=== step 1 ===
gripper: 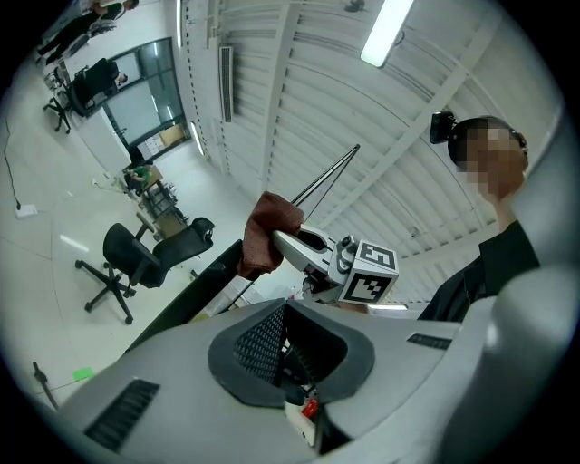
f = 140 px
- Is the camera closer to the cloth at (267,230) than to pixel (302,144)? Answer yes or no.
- Yes.
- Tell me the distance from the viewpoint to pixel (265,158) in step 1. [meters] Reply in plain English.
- Pixel (265,158) in step 1 sits 2.43 m from the camera.
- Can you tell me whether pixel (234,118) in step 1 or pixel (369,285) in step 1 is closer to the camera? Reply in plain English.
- Of pixel (234,118) in step 1 and pixel (369,285) in step 1, the camera is closer to pixel (369,285) in step 1.
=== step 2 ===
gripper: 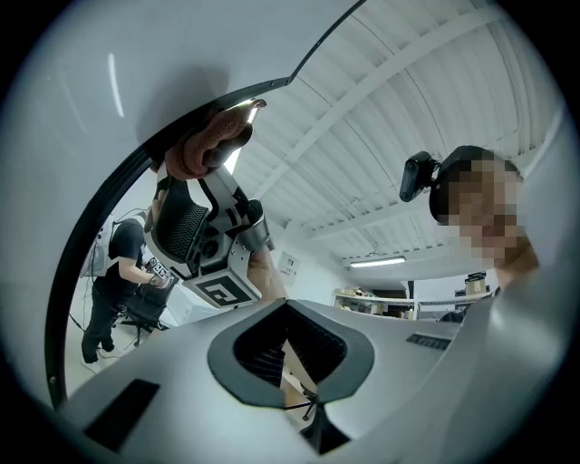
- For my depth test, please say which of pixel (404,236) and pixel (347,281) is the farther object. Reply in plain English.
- Of the pair pixel (404,236) and pixel (347,281), the one farther out is pixel (347,281).
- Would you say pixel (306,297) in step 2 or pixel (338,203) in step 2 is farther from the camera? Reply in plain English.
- Depth comparison of pixel (306,297) in step 2 and pixel (338,203) in step 2: the farther is pixel (306,297) in step 2.
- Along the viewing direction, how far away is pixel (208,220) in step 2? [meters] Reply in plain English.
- The depth at pixel (208,220) in step 2 is 0.15 m.
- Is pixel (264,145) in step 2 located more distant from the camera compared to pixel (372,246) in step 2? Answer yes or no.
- No.
